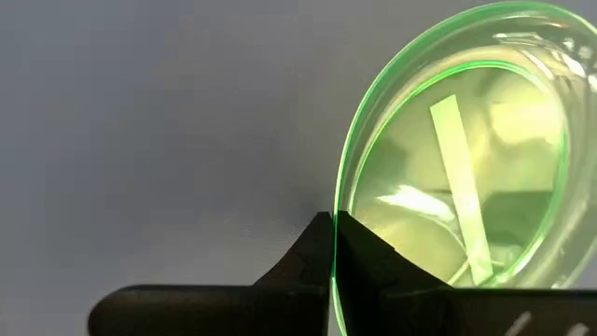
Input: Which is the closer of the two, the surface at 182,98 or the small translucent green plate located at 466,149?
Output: the surface at 182,98
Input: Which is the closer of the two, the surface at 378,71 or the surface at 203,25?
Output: the surface at 203,25
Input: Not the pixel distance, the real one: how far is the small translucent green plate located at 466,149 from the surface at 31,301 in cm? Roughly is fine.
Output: about 17 centimetres
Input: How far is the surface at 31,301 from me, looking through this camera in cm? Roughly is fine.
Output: about 10 centimetres
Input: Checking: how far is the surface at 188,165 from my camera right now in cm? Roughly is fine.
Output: about 10 centimetres
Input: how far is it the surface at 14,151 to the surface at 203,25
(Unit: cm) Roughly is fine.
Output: about 6 centimetres
